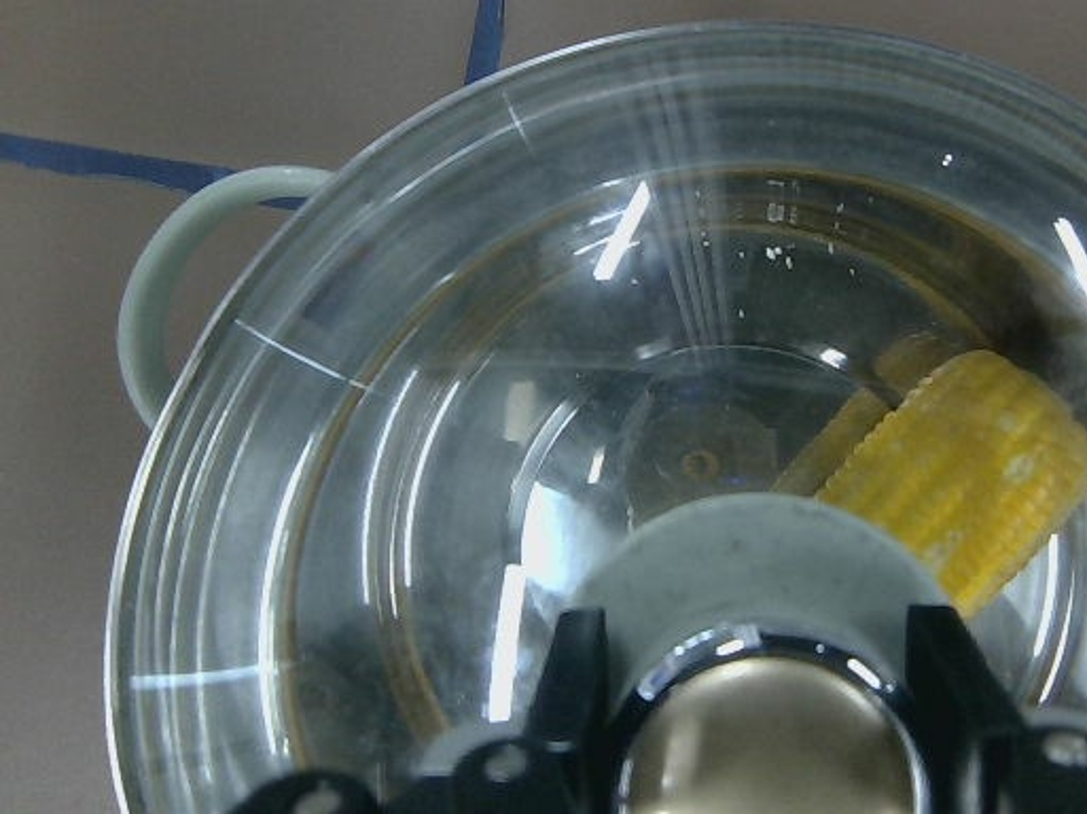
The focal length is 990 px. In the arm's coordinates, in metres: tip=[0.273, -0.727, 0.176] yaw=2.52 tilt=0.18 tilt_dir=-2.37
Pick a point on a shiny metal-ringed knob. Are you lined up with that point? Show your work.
Shiny metal-ringed knob: at (763, 764)
Spot straight below the gripper: (754, 660)
Error right in the image ≈ -0.002 m
Error up in the image ≈ -0.005 m
Image right, in the arm's axes = (cos(yaw), sin(yaw)) = (cos(2.52), sin(2.52)) = (-0.813, 0.582)
Image up, in the arm's axes = (-sin(yaw), cos(yaw)) = (-0.582, -0.813)
Move = error right * image right + error up * image up = -0.002 * (-0.813, 0.582) + (-0.005) * (-0.582, -0.813) = (0.005, 0.003) m
New position = tip + move = (0.273, -0.727) + (0.005, 0.003) = (0.278, -0.724) m
Length of the move = sqrt(0.005^2 + 0.003^2) = 0.006 m
Lined up (within 0.02 m)? 0.006 < 0.02, so yes
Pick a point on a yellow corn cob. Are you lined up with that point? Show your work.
Yellow corn cob: at (967, 465)
Spot straight below the gripper: (754, 660)
Error right in the image ≈ 0.060 m
Error up in the image ≈ 0.023 m
Image right, in the arm's axes = (cos(yaw), sin(yaw)) = (cos(2.52), sin(2.52)) = (-0.813, 0.582)
Image up, in the arm's axes = (-sin(yaw), cos(yaw)) = (-0.582, -0.813)
Move = error right * image right + error up * image up = 0.060 * (-0.813, 0.582) + 0.023 * (-0.582, -0.813) = (-0.062, 0.016) m
New position = tip + move = (0.273, -0.727) + (-0.062, 0.016) = (0.211, -0.711) m
Length of the move = sqrt((-0.062)^2 + 0.016^2) = 0.064 m
Lined up (within 0.02 m)? 0.064 >= 0.02, so no
